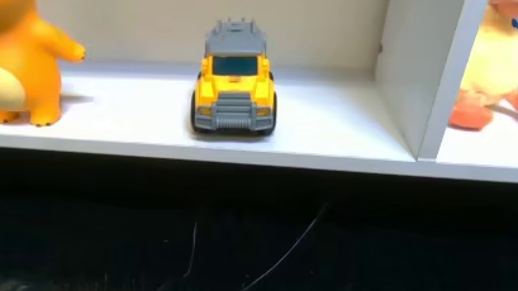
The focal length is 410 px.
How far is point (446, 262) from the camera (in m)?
0.321
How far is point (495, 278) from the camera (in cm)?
30.6
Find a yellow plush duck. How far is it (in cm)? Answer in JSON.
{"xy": [492, 77], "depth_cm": 32.1}
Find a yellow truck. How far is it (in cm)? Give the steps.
Pixel: (233, 106)
Endpoints: (199, 75), (273, 78)
Size in the image = sqrt((273 - 199)^2 + (78 - 75)^2) = 74 px
True size: about 5.2 cm
Depth = focal length * true size / size in the image = 410 * 5.2 / 74 = 28.8 cm
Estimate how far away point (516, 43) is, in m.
0.317
